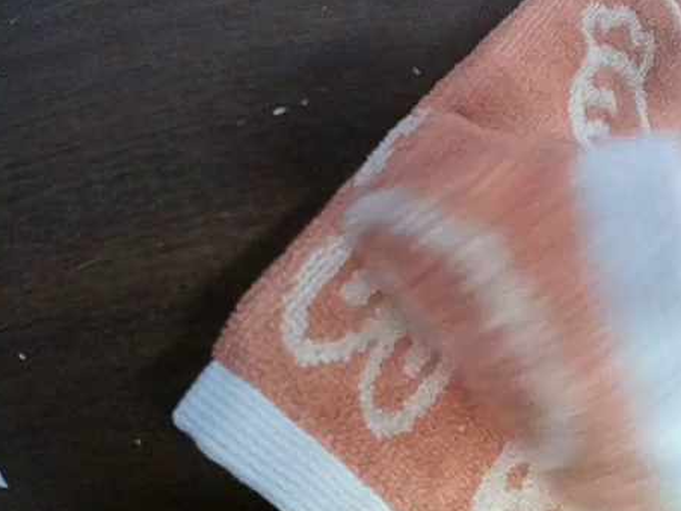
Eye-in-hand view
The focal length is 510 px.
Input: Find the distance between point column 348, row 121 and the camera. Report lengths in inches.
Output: 4.0 in.
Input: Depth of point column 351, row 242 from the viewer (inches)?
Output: 3.6 in.
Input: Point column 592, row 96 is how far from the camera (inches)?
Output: 4.4 in.
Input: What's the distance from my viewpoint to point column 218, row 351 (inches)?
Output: 3.3 in.
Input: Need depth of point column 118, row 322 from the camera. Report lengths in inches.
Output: 3.3 in.
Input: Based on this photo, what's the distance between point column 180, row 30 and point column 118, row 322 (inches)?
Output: 2.3 in.
